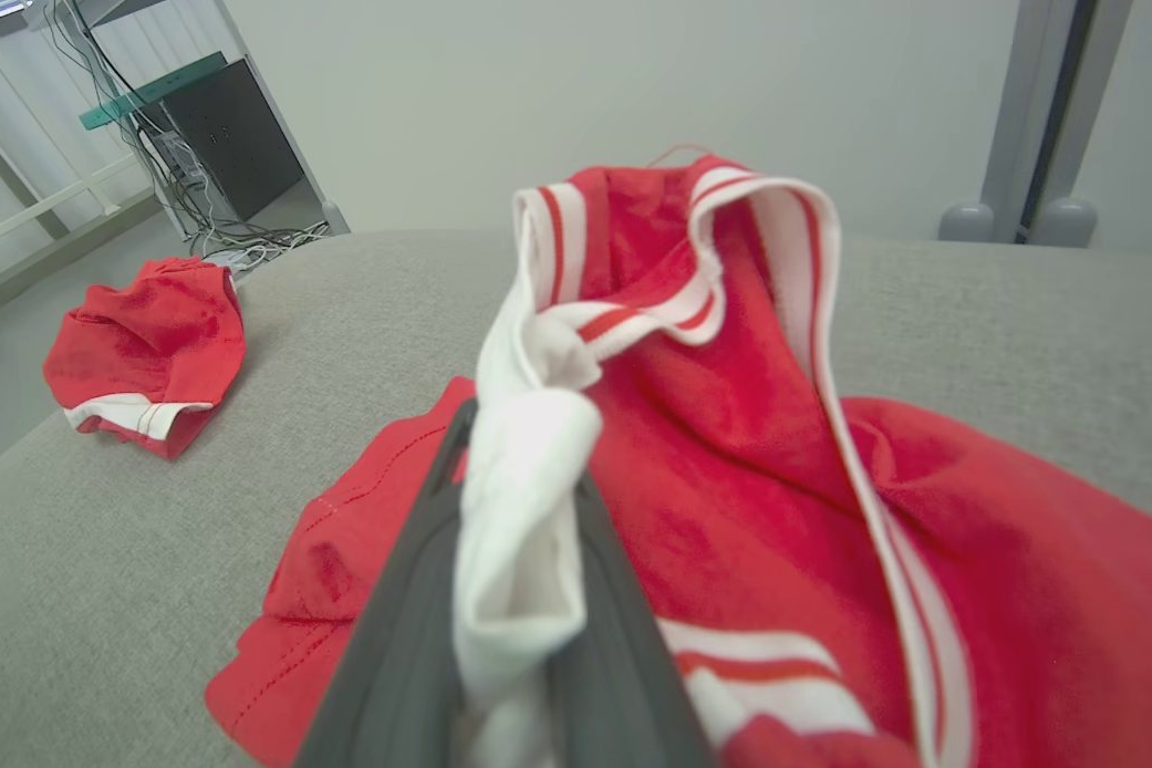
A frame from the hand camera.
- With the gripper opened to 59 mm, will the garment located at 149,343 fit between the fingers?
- No.
